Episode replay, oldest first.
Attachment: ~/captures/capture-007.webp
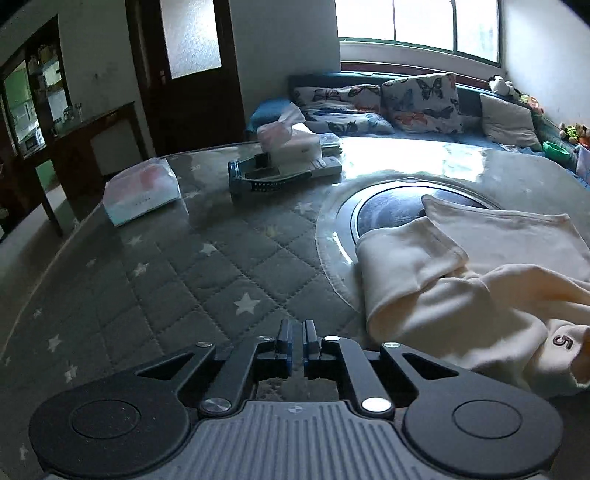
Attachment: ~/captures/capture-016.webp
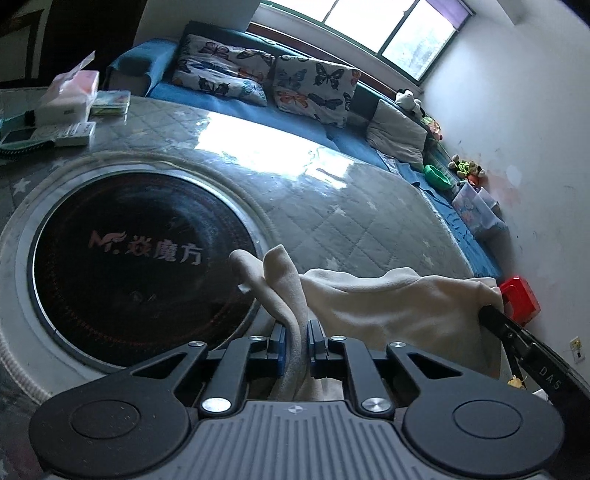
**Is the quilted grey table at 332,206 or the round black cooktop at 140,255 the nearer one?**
It's the round black cooktop.

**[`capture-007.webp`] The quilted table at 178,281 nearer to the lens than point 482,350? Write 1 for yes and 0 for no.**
0

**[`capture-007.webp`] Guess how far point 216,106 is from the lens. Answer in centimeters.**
I'd say 200.2 cm.

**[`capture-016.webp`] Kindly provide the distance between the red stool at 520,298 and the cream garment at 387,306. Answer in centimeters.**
Estimated: 177.1 cm.

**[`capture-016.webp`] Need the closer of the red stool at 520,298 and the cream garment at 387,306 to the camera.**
the cream garment

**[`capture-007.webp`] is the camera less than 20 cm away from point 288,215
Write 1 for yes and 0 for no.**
0

